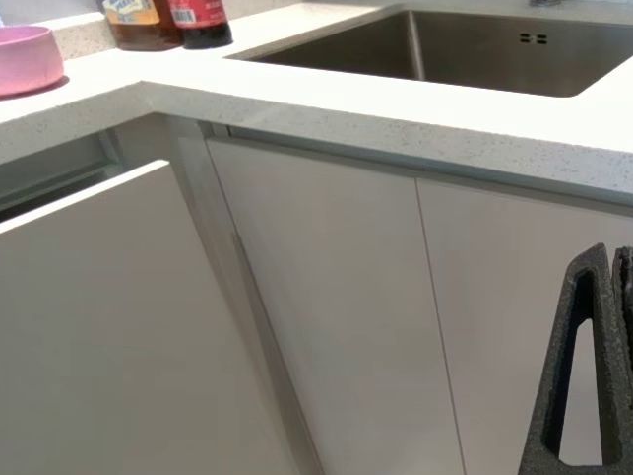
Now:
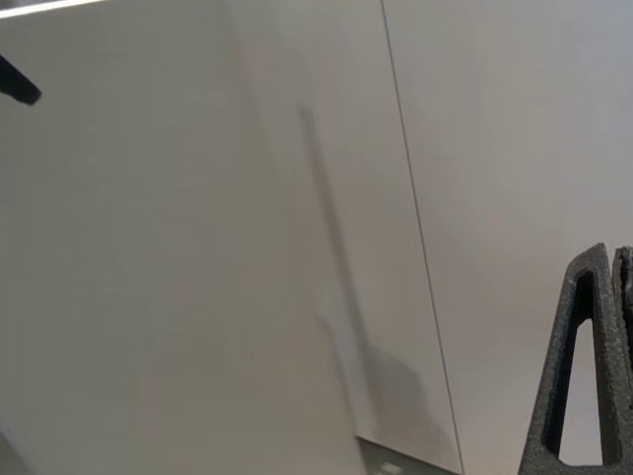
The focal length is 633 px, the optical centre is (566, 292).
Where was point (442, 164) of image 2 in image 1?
[467, 323]
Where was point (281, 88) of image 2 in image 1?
[327, 250]
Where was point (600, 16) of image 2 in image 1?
[602, 238]
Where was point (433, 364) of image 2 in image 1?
[454, 468]
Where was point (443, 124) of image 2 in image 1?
[469, 295]
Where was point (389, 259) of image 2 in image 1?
[418, 386]
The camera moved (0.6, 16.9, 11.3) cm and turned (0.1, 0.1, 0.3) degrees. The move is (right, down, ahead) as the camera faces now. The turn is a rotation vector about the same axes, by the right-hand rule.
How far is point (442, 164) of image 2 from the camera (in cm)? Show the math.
In image 1: (467, 323)
Lens distortion: small
Corrected for the turn = (467, 323) rotated by (-0.1, -0.1, -0.3) degrees = (466, 325)
Shift in y = 325 - 164 = 161 px
Pixels from centre = 325 - 292 = 33 px
Depth = (focal length × move down - pixels from centre × move ahead) / shift = (633 × 16.9 - 33 × 11.3) / 161 = (10697.7 - 372.9) / 161 = 10324.8 / 161 = 64.1 cm
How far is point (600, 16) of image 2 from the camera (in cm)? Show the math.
In image 1: (602, 238)
Lens distortion: small
Corrected for the turn = (602, 238) rotated by (-0.1, -0.1, -0.3) degrees = (601, 239)
Shift in y = 239 - 16 = 223 px
Pixels from centre = 239 - 292 = -53 px
Depth = (focal length × move down - pixels from centre × move ahead) / shift = (633 × 16.9 - (-53) × 11.3) / 223 = (10697.7 - (-598.9)) / 223 = 11296.6 / 223 = 50.7 cm
